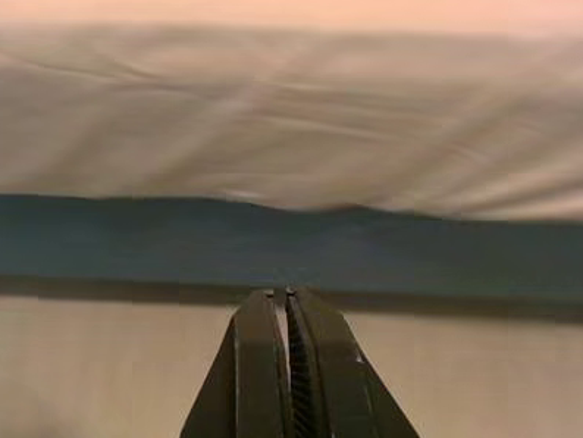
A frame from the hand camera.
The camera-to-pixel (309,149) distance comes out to 0.516 meters.
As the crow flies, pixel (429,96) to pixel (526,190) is 0.135 meters.
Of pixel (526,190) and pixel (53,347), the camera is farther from pixel (53,347).
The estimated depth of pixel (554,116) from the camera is 0.482 meters.
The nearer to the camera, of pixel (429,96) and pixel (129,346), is pixel (429,96).
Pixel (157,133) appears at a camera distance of 0.510 meters.
